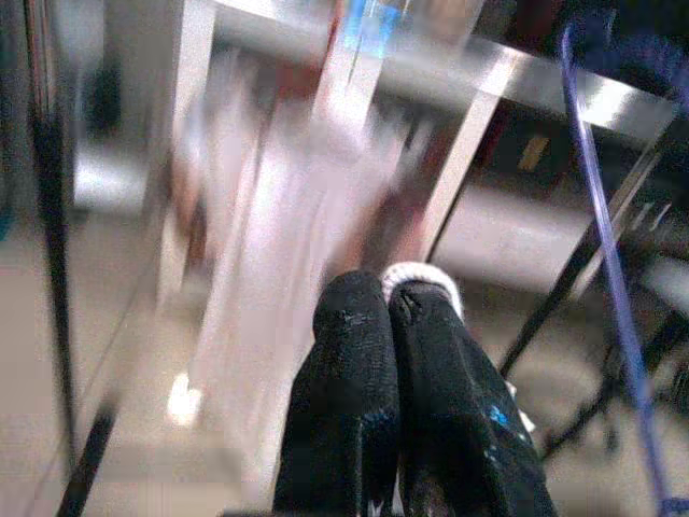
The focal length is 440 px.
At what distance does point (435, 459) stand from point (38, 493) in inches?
38.12

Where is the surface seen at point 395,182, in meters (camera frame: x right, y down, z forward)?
(0.042, -0.070, 0.413)

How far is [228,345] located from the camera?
61.9 centimetres

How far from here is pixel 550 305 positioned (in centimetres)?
71.4

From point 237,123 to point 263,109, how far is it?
0.042 meters

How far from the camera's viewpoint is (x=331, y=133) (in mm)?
449

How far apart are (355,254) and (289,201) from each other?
0.109m

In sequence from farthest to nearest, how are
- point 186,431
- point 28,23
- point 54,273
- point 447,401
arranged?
1. point 186,431
2. point 54,273
3. point 28,23
4. point 447,401

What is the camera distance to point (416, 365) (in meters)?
0.068

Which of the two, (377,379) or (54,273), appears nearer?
(377,379)

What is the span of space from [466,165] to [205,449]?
35.57 inches

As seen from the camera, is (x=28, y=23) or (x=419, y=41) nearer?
(x=28, y=23)

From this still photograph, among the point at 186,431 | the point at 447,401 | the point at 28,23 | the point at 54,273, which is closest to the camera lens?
the point at 447,401

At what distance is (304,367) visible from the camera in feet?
0.229

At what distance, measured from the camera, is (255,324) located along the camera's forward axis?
58.1cm

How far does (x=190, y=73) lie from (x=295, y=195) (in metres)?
0.592

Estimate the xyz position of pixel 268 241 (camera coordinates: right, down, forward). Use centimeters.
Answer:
(-10.0, -1.8, 53.4)

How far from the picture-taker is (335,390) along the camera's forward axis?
62 millimetres

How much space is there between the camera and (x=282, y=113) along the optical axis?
48.2 cm

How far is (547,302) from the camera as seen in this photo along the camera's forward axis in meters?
0.718

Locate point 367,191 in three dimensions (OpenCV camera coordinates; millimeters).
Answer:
(17, -65, 437)

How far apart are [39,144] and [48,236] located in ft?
0.367

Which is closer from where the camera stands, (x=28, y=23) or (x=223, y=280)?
(x=28, y=23)
